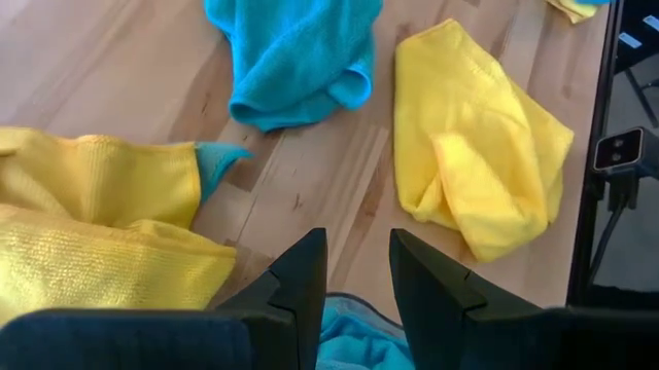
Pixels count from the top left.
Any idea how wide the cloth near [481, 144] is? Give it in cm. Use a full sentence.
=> The span of the cloth near [481, 144] from edge to edge is 18.7 cm.
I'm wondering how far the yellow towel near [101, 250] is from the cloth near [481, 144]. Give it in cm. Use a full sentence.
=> From the cloth near [481, 144] to the yellow towel near [101, 250] it is 30.8 cm.
